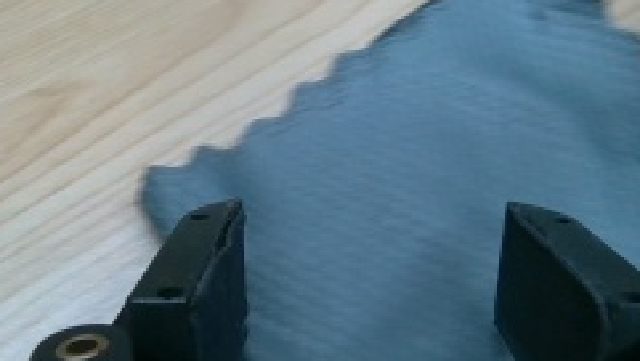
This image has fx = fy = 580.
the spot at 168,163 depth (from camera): 126 millimetres
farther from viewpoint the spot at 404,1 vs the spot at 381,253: the spot at 404,1
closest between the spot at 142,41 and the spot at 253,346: the spot at 253,346
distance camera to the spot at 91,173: 123 millimetres
